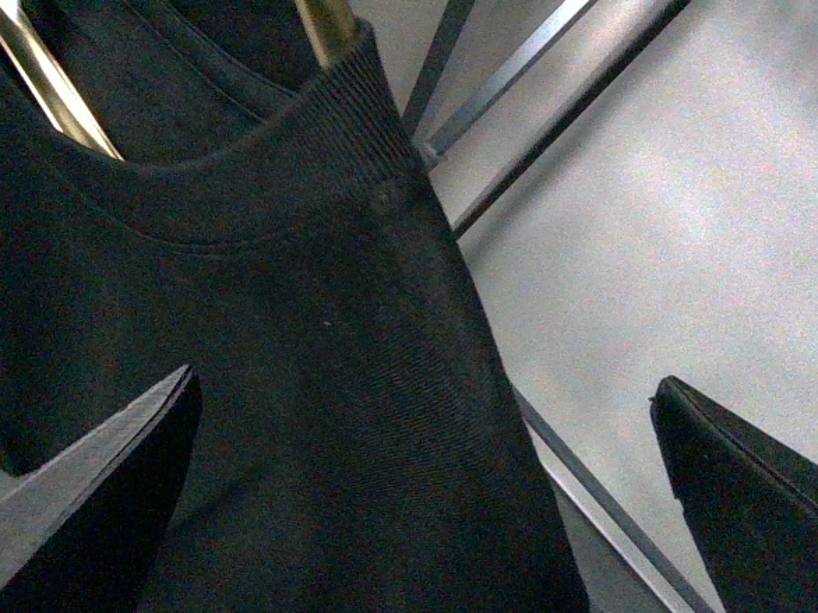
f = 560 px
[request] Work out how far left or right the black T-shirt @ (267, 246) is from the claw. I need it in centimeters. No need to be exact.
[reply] left by 3 centimeters
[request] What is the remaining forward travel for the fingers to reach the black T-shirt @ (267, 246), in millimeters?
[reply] 28 millimeters
